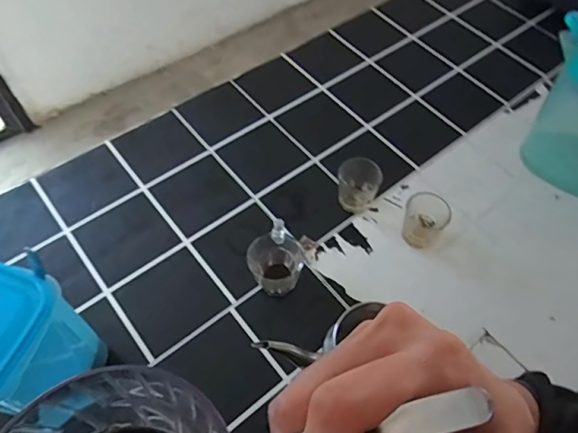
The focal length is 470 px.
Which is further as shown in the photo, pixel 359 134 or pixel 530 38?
pixel 530 38

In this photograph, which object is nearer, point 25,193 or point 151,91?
point 25,193

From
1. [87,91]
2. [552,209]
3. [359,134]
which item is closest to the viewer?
[552,209]

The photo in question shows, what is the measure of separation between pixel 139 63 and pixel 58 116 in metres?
0.424

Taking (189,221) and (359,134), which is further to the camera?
(359,134)

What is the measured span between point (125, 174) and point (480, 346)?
0.476 meters

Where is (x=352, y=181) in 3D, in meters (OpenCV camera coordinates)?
(0.081, -0.044, 0.586)

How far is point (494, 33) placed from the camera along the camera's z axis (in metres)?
0.932

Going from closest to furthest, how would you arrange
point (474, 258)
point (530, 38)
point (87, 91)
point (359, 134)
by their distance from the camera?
point (474, 258), point (359, 134), point (530, 38), point (87, 91)

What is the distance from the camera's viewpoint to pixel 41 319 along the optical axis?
1.147ft

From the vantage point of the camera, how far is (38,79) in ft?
6.507

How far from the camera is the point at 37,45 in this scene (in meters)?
1.903

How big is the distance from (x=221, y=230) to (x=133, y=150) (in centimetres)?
17.8

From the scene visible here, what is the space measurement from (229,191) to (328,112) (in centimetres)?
23.1

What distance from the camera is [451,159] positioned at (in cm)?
61.9

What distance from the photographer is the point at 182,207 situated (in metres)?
0.585

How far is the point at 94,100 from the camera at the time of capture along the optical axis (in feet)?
7.133

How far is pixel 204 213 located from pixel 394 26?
0.489 meters

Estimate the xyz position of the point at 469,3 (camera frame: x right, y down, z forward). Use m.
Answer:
(0.358, -0.421, 0.901)

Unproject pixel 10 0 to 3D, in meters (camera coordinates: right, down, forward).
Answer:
(-0.996, -0.777, 1.746)

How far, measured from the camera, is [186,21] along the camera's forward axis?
7.391 feet

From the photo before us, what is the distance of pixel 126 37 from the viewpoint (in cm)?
208.6

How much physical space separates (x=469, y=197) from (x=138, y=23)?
1915 mm
